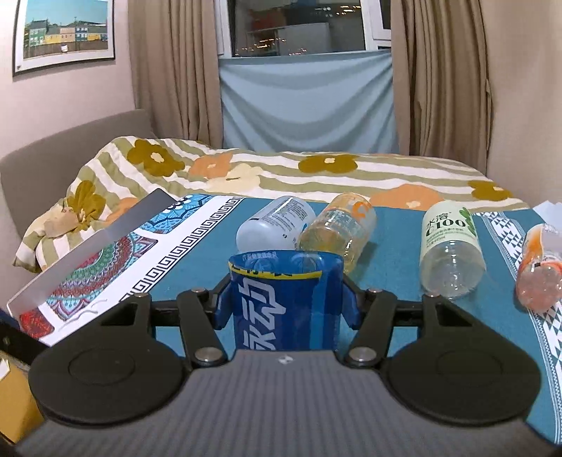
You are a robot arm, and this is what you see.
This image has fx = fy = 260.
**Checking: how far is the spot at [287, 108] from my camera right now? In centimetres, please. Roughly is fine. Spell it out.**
one hundred fifty-three centimetres

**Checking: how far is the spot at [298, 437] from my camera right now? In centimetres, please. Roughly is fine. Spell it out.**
three centimetres

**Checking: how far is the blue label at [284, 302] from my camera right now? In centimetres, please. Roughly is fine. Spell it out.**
eleven centimetres

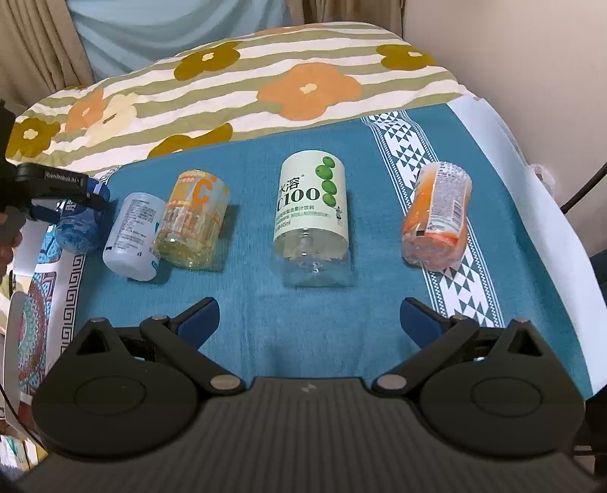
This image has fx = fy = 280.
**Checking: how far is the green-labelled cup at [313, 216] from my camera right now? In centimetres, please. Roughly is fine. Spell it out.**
twenty-one centimetres

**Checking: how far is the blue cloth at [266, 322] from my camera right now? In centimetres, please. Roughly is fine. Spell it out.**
twenty-three centimetres

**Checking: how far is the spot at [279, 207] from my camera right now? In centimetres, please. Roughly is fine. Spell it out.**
twenty-three centimetres

